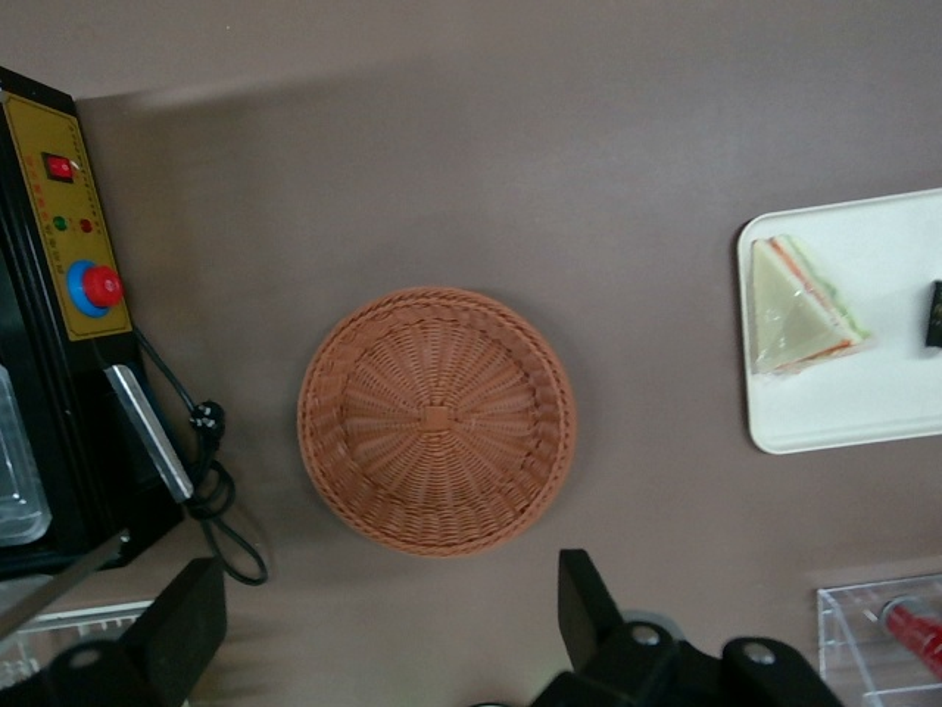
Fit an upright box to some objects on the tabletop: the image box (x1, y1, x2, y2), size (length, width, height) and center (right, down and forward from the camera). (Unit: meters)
1. brown wicker basket: [299, 287, 576, 557], [0.286, 0.284, 0.054], [-0.036, 0.074, 0.628] m

